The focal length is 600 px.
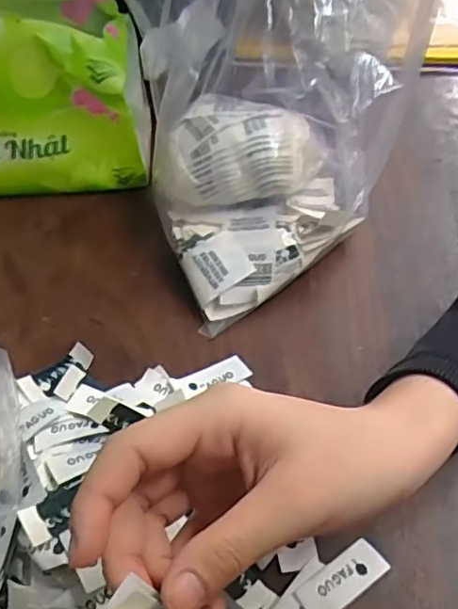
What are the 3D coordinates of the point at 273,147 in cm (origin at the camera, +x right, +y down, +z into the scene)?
(2.7, -9.5, 38.9)

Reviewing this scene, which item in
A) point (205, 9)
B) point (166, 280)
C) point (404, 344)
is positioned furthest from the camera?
point (205, 9)

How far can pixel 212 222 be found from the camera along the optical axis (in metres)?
0.40

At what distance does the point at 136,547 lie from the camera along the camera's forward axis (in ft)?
0.66

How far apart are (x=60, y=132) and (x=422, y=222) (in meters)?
0.26

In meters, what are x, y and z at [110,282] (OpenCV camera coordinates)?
(-0.081, -0.014, 0.413)

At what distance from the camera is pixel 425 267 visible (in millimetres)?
416

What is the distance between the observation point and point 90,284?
0.41 metres

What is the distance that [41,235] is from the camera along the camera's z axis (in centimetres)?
43.9

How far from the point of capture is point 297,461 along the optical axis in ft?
0.66

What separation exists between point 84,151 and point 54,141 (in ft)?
0.07

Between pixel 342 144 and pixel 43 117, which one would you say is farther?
pixel 342 144

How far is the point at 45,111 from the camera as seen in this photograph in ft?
1.41

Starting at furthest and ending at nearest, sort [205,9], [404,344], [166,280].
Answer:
[205,9], [166,280], [404,344]

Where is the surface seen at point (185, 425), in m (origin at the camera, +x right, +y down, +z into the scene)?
(-0.015, 0.041, 0.201)

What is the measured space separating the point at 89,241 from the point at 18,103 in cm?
10.0

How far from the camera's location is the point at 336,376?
14.06 inches

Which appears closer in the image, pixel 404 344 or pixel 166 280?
pixel 404 344

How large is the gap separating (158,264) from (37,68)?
14.8cm

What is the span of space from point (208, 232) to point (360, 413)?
0.639ft

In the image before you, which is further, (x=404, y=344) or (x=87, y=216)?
(x=87, y=216)

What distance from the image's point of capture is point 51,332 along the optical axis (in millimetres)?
380

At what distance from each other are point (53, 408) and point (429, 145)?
13.95 inches
